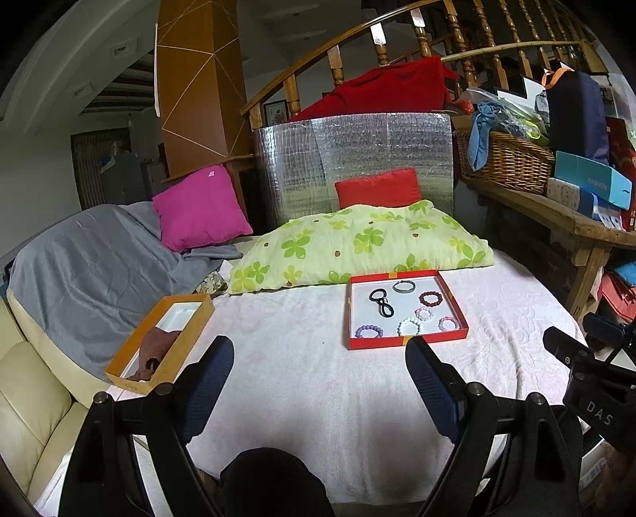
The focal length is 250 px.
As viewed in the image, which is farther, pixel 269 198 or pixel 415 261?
pixel 269 198

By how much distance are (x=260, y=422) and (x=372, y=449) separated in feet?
0.655

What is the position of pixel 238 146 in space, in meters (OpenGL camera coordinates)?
(-0.396, 0.634, -1.064)

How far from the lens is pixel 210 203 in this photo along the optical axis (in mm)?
916

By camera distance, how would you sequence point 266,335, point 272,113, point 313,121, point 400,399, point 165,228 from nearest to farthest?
point 400,399
point 266,335
point 165,228
point 313,121
point 272,113

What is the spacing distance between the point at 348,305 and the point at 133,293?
675 millimetres

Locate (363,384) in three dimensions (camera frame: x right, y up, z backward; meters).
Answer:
(0.085, -0.206, -0.413)

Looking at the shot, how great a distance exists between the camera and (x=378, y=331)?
1.709ft

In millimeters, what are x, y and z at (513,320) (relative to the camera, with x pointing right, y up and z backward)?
(489, -118, -455)

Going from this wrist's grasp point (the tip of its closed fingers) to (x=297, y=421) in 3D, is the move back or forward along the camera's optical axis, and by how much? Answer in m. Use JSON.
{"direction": "forward", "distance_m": 0.236}

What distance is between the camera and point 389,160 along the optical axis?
1.096 metres

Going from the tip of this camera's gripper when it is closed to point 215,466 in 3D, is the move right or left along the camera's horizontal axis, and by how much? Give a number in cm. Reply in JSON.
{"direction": "left", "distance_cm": 16.9}

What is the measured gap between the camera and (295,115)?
1045 mm

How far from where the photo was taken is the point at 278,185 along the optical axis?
123.7 centimetres

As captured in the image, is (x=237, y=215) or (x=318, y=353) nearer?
(x=318, y=353)

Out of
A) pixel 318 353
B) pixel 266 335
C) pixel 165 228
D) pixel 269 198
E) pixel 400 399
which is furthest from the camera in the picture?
pixel 269 198

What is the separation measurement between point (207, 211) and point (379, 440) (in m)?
0.963

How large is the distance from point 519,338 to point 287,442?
1.752ft

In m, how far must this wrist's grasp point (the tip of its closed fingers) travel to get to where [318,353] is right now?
0.397

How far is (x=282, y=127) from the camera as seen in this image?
1.065 meters

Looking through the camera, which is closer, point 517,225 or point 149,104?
point 517,225

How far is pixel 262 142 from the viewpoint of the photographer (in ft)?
3.669

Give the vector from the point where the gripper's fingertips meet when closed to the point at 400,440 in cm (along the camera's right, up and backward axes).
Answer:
(13.1, -23.0, -17.3)

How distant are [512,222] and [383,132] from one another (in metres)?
0.832

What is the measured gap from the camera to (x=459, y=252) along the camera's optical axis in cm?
67.7

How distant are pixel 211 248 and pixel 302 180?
0.592 meters

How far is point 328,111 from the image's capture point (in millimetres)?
1003
